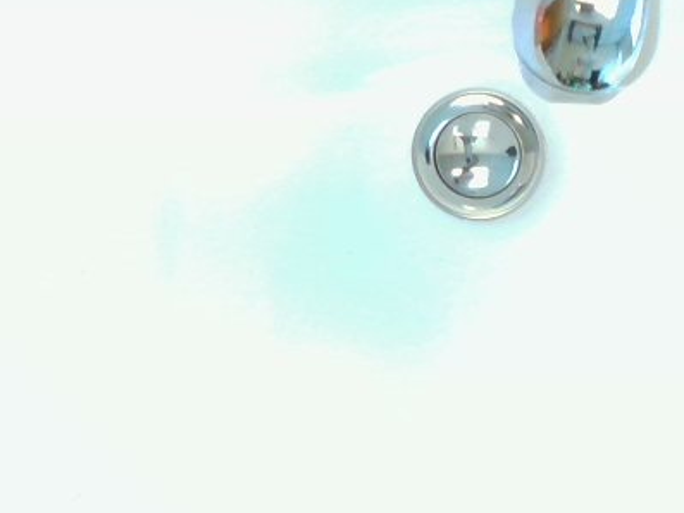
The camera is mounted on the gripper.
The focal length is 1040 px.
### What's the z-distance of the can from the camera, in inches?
No can in view, so I can't say.

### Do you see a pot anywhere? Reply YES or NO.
NO.

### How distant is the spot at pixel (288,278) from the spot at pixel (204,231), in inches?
Straight line: 1.8 inches.

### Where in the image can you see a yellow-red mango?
I can't see the yellow-red mango here.

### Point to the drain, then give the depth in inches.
(479,154), 18.6 inches

